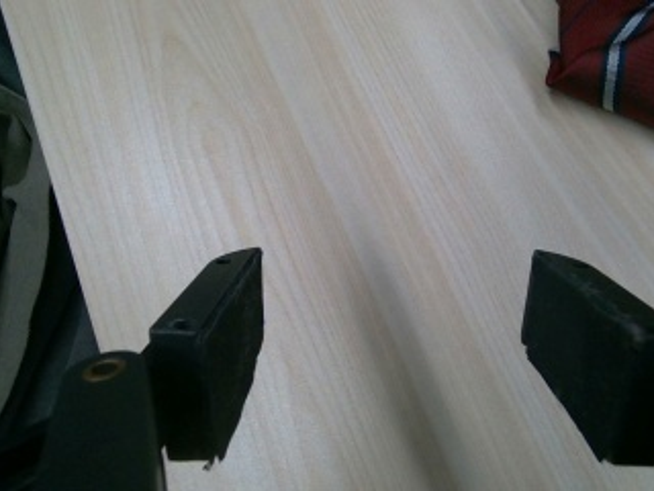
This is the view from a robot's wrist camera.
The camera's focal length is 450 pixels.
**Question:** Say the depth of the point at (358, 76).
A: 18.8 centimeters
B: 3.7 centimeters
C: 10.9 centimeters
D: 6.3 centimeters
**Answer:** A

**Question:** The point at (630, 457) — depth?
A: 7.0 centimeters
B: 14.4 centimeters
C: 10.1 centimeters
D: 4.9 centimeters
**Answer:** A

**Question:** Estimate the distance that separates the point at (532, 113) and the point at (358, 76).
A: 7.3 centimeters
B: 14.1 centimeters
**Answer:** A

**Question:** Is the camera more than 7.6 centimeters away from the point at (532, 113)?
A: Yes
B: No
**Answer:** A

